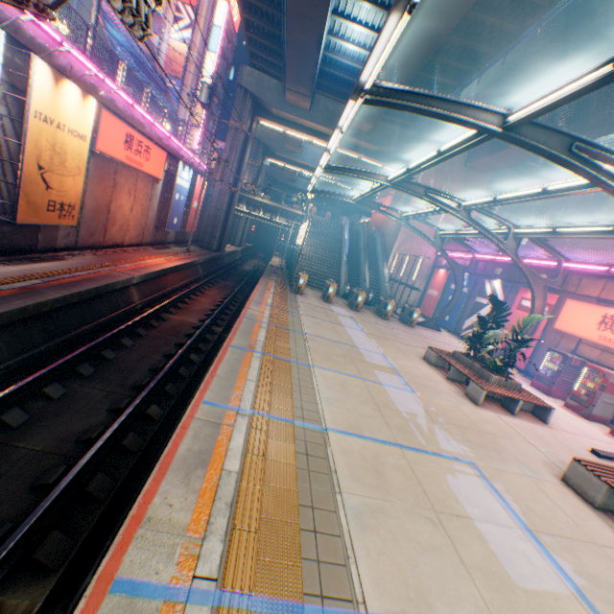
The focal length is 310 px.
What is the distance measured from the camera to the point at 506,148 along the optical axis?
22312 millimetres

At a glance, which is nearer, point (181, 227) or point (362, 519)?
point (362, 519)

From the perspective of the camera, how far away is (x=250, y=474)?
4254 millimetres

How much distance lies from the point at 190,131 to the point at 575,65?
47.5 meters

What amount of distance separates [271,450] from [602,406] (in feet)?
46.1

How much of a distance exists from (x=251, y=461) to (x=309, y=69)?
23.5 metres

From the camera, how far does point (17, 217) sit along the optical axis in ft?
28.6

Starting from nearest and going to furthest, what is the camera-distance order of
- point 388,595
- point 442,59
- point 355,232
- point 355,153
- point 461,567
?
1. point 388,595
2. point 461,567
3. point 442,59
4. point 355,153
5. point 355,232

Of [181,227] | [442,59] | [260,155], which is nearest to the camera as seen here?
[442,59]

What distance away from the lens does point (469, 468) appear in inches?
239

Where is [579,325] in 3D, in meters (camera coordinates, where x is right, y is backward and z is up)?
(12.52, -14.08, -0.86)

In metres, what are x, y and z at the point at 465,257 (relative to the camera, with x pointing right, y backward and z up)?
(12.55, -24.27, 3.91)

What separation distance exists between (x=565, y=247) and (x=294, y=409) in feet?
58.9

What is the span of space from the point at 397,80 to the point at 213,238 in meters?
18.6

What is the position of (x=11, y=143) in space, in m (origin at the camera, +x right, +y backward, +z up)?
(-8.30, -8.64, 4.60)

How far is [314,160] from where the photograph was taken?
4003cm

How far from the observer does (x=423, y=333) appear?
20062 millimetres

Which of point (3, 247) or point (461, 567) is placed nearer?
point (461, 567)

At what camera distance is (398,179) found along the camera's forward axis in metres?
12.4

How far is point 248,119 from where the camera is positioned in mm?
26562

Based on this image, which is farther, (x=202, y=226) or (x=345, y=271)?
(x=202, y=226)

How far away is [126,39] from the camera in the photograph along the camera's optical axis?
29938 mm

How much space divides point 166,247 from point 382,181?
15776 mm
